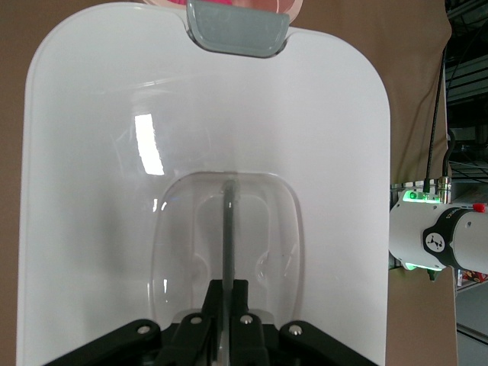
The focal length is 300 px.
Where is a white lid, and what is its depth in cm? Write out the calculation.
Position in the image: (91, 191)
Edges: (21, 183), (388, 191)
Apparent size = sqrt((388 - 21)**2 + (191 - 183)**2) = 367 px
True size ~ 22.3 cm
Depth = focal length * true size / apparent size = 300 * 22.3 / 367 = 18.2 cm
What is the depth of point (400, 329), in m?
0.681
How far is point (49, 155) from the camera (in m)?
0.161
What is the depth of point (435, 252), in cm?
56.7
